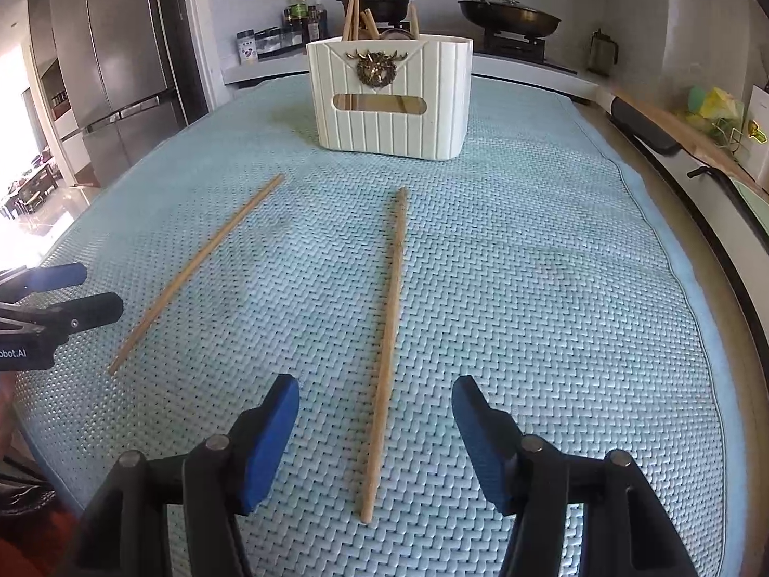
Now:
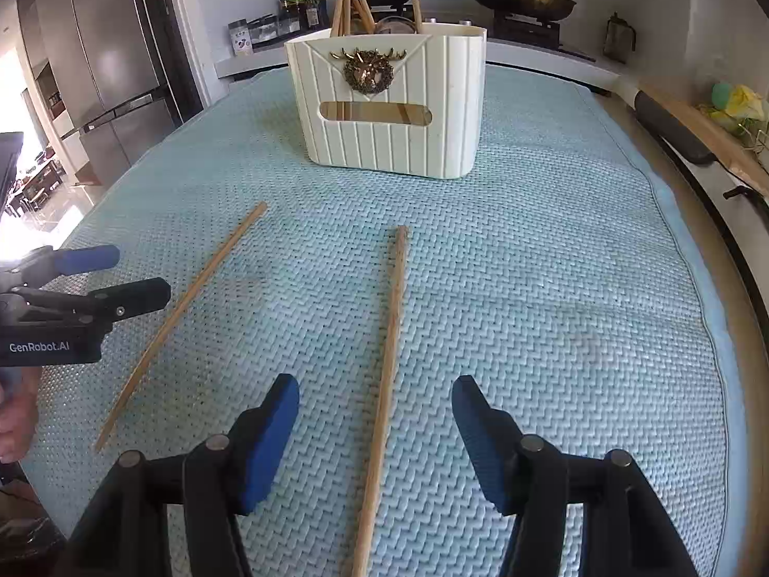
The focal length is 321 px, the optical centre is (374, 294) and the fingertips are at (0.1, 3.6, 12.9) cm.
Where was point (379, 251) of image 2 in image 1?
[383, 207]
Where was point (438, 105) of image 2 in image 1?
[432, 97]
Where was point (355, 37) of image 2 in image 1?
[366, 41]
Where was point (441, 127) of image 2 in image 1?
[434, 115]
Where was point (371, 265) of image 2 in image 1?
[377, 216]
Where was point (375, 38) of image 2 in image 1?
[382, 42]
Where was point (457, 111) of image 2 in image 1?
[447, 101]
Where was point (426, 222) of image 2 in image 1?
[422, 187]
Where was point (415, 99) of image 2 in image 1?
[413, 92]
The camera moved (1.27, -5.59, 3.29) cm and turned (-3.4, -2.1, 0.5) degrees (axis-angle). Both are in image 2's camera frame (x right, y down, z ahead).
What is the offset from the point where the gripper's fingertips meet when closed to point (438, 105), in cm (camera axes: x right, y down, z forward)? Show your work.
In image 1: (432, 97)
Lens distortion: too large to triangulate
Estimated depth: about 20.1 cm
Right of the camera: about 4.7 cm
Down from the camera: about -13.8 cm
Offset = (right, down, depth) - fingertips = (4.7, -13.8, 20.1) - (0.1, 3.6, 12.9) = (4.6, -17.4, 7.2) cm
Is that point where the fingertips would close? no
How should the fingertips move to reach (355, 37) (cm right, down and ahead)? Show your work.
In image 1: (366, 41)
Lens distortion: too large to triangulate
Estimated depth: about 17.3 cm
Right of the camera: about -1.3 cm
Down from the camera: about -18.3 cm
Offset = (right, down, depth) - fingertips = (-1.3, -18.3, 17.3) - (0.1, 3.6, 12.9) = (-1.4, -21.9, 4.4) cm
Is that point where the fingertips would close? no
